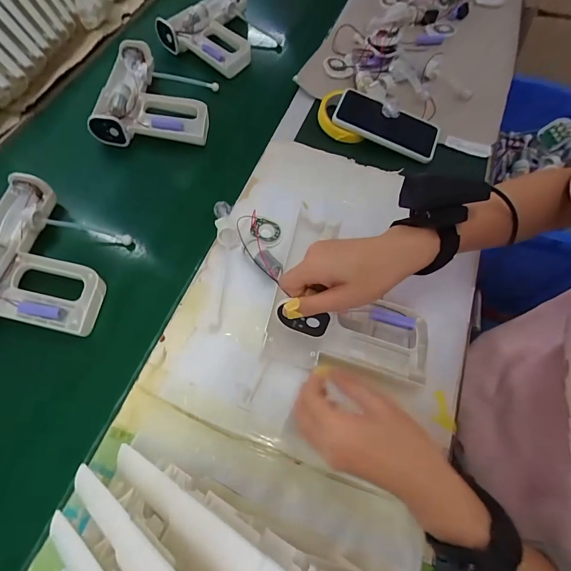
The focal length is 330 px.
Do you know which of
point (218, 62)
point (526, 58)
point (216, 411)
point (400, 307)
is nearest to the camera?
point (216, 411)

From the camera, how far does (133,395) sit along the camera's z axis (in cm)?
34.8

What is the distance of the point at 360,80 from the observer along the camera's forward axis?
0.583m

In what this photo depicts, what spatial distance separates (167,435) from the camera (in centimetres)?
33.0

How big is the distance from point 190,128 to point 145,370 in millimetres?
391

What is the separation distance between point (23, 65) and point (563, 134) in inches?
39.52

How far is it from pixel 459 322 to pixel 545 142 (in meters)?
0.526

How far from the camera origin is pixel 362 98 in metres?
0.560

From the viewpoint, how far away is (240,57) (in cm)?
63.4

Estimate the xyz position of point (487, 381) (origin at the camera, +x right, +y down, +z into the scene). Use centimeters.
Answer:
(23.7, 11.4, 40.0)

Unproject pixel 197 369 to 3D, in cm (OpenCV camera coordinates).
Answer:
(-10.0, 9.6, 36.5)

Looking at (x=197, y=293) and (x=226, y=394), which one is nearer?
(x=226, y=394)

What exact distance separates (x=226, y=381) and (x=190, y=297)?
0.115m

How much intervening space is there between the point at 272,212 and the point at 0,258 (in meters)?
0.360

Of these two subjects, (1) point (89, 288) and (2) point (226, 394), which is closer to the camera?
(2) point (226, 394)

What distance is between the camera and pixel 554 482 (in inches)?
12.44

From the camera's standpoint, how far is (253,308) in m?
0.405

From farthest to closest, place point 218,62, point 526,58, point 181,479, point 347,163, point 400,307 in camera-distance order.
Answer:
point 526,58, point 218,62, point 347,163, point 400,307, point 181,479

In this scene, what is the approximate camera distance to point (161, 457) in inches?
12.57

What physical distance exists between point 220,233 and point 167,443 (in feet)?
0.819

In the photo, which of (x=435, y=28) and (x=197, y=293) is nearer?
(x=197, y=293)

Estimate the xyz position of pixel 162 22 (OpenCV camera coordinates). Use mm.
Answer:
(-237, -499, 650)

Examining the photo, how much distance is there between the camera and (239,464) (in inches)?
12.76
